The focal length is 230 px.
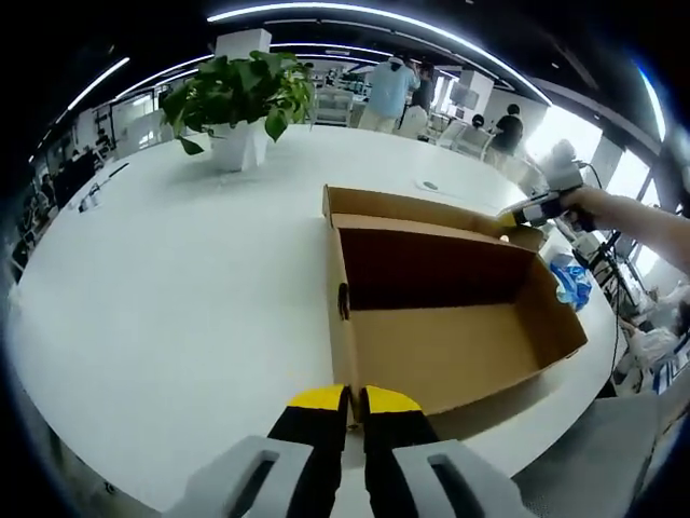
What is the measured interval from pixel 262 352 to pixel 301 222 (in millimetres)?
208

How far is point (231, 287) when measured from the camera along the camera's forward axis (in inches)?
9.32

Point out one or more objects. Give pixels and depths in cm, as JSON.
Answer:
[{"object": "potted plant", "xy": [239, 103], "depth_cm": 28.0}, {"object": "white table", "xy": [162, 281], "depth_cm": 21.9}]

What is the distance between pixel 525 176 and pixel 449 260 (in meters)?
4.59

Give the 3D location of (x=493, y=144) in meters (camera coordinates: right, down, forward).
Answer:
(1.958, -1.950, 2.362)

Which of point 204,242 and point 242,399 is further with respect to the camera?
point 204,242

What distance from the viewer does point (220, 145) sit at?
1.199 ft

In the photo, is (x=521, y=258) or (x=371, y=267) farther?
(x=521, y=258)

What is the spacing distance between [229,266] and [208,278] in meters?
0.03

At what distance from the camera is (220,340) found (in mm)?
194

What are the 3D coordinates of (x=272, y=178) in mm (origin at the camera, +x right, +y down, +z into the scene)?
(-176, -216, 422)

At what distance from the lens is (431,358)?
8.24 inches

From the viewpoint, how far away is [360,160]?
56.3cm

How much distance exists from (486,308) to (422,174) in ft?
1.51

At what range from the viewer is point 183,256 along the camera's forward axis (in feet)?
0.83

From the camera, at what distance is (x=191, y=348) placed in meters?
0.18

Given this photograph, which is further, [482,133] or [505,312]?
[482,133]

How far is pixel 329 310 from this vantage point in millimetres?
207
